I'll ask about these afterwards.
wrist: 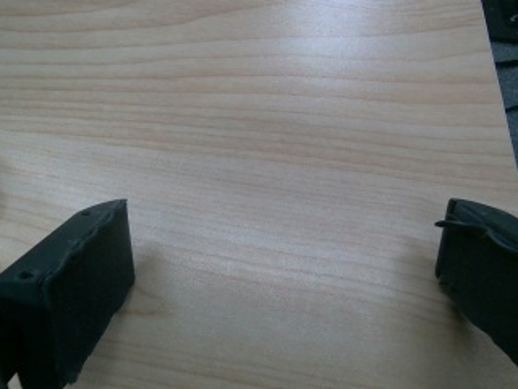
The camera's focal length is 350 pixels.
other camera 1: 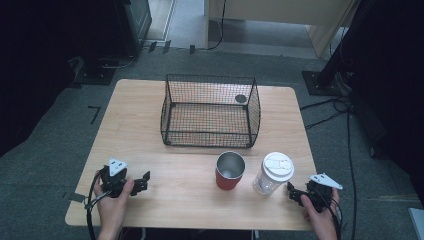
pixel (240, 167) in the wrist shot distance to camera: 117 mm.
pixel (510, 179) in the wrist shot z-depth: 114 mm.
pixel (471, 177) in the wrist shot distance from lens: 115 mm.
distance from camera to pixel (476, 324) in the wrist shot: 75 mm.
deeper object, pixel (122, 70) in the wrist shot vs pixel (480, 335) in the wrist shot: Pixel (122, 70) in the wrist shot.
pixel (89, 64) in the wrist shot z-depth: 140 mm.
